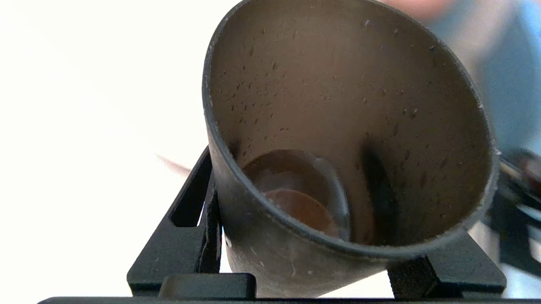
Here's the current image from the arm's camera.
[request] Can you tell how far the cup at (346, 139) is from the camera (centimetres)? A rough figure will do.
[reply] 15 centimetres
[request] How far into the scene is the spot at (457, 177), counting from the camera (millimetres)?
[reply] 91 millimetres
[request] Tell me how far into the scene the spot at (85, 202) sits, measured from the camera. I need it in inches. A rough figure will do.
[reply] 11 inches
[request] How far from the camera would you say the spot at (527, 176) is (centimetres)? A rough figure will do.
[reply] 38 centimetres
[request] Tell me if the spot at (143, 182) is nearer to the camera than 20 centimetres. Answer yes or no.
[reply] No
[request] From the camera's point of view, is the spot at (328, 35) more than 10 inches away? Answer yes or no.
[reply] No
